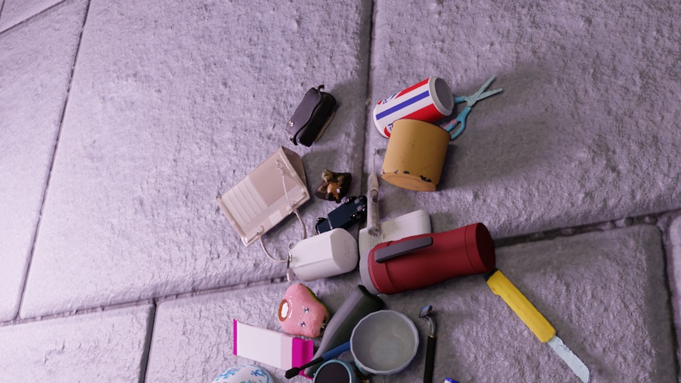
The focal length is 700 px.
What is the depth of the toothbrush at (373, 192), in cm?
121.1
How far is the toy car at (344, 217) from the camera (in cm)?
123.0
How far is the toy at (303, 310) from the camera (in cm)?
119.6
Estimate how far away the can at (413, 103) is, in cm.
119.5
